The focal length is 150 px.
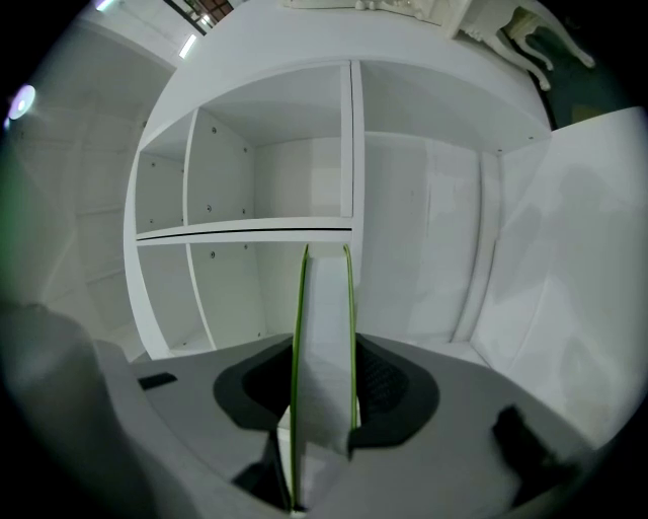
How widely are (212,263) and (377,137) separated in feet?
1.819

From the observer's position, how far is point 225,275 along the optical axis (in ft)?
1.135

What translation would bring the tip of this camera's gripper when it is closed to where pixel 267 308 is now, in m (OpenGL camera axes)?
(-0.203, -0.132, -0.417)

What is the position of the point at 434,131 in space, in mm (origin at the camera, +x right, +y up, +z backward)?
(305, 353, -297)

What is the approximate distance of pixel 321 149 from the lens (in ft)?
1.285

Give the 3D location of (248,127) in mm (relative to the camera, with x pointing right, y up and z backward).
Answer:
(-198, 338, -299)

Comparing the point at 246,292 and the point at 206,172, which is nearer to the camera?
the point at 206,172

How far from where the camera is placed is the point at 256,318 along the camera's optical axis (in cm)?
48.2

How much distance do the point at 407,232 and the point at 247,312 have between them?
0.546 meters

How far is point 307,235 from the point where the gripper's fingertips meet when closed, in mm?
132

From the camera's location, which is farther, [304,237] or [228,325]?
[228,325]

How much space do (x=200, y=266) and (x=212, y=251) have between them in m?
0.043

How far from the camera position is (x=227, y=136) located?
0.286 meters

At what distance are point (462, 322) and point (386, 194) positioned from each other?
53.7 cm

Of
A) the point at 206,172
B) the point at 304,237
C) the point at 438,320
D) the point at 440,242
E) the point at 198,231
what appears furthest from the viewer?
the point at 438,320

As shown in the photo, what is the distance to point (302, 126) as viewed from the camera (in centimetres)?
32.2

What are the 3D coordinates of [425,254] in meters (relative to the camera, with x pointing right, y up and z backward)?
(0.310, 0.010, -0.423)

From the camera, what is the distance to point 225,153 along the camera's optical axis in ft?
0.976

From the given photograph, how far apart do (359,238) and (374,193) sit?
0.926 ft

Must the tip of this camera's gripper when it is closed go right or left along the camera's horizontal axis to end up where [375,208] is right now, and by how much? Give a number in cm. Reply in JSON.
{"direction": "right", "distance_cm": 15.1}

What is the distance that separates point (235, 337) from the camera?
1.210 ft

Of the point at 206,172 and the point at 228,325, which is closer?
the point at 206,172

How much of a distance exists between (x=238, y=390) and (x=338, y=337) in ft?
0.221

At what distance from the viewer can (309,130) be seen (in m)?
0.342

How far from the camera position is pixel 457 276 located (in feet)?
1.370

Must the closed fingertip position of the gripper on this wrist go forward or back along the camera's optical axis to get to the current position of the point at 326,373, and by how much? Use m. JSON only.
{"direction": "back", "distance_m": 0.021}

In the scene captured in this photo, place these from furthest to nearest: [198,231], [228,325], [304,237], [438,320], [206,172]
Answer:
[438,320] → [228,325] → [206,172] → [198,231] → [304,237]
